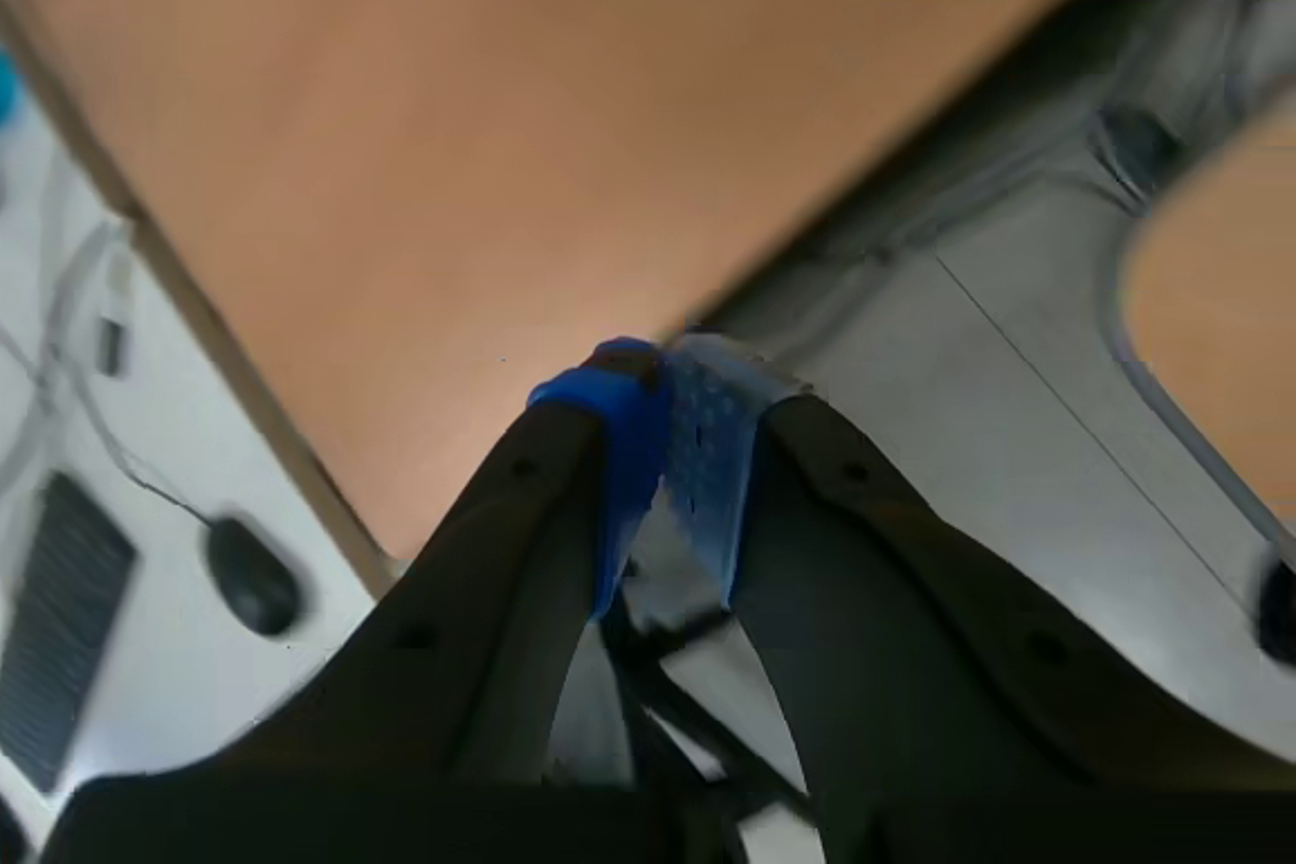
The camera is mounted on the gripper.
how long is the mouse near (x=254, y=584) 8.9 centimeters.
How much distance lies between the black keyboard near (x=79, y=562) and the mouse near (x=254, y=584), point to point? 25.0 centimeters.
